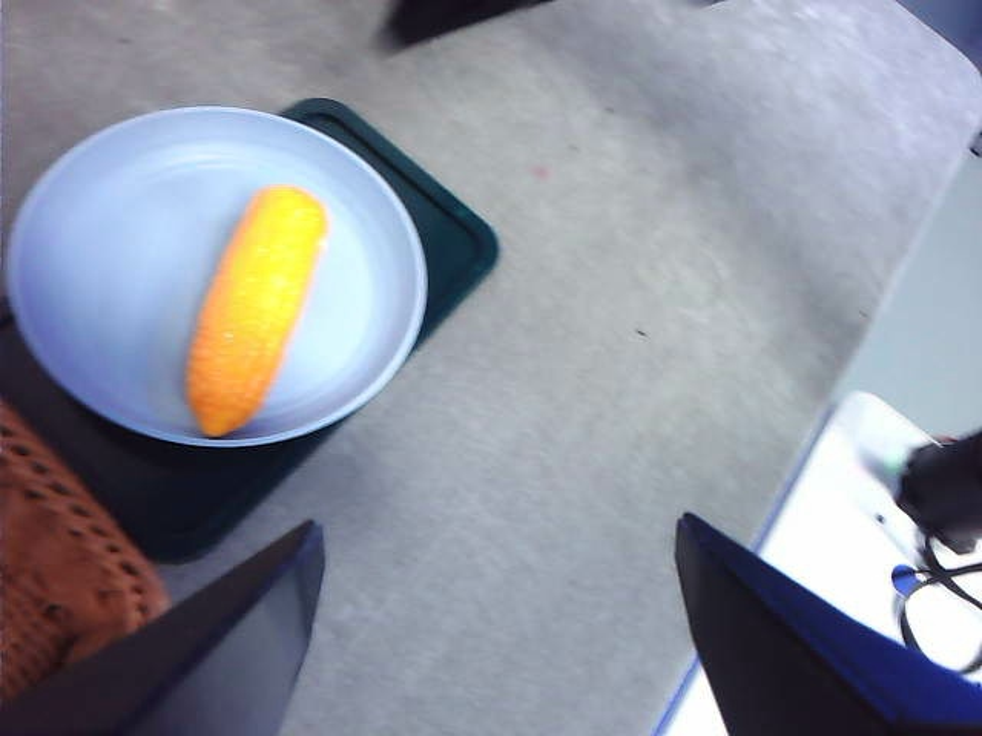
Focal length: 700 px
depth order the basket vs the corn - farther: The corn
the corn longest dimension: 14 centimetres
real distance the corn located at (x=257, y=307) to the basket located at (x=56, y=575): 15 centimetres
